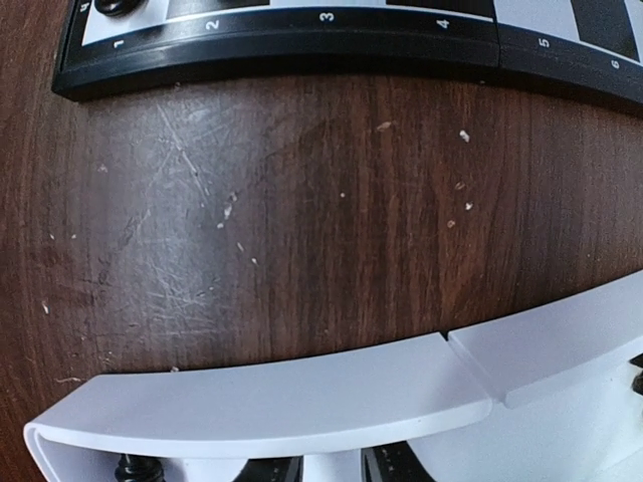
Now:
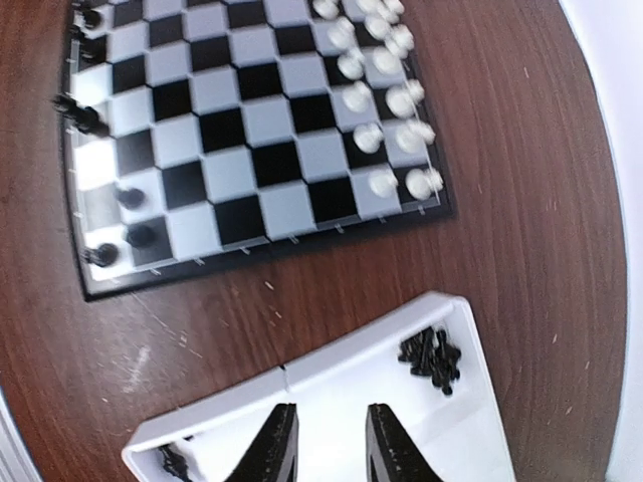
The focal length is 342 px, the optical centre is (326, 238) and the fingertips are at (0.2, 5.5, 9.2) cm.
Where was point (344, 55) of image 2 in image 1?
out of view
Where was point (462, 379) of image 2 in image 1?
out of view
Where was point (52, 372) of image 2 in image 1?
out of view
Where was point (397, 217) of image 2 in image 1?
out of view
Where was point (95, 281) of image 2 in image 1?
[84, 45]
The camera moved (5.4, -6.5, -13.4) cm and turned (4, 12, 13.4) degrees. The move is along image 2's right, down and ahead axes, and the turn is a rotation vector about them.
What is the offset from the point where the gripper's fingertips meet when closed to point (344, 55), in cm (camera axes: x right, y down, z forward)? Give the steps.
Match in image 1: out of view, so can't triangulate
Depth by eye ≈ 23.2 cm
Right of the camera ≈ 1.3 cm
Down from the camera ≈ -13.8 cm
From the fingertips = (right, down, depth) − fingertips = (1.3, -13.8, 23.2) − (0.2, 5.5, 9.2) = (1.1, -19.3, 14.0) cm
Between the fingers? no
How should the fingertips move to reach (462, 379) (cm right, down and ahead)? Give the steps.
Match in image 1: out of view, so can't triangulate
Depth by eye ≈ 25.8 cm
Right of the camera ≈ 11.6 cm
Down from the camera ≈ 12.0 cm
From the fingertips = (right, down, depth) − fingertips = (11.6, 12.0, 25.8) − (0.2, 5.5, 9.2) = (11.4, 6.5, 16.6) cm
Between the fingers? no
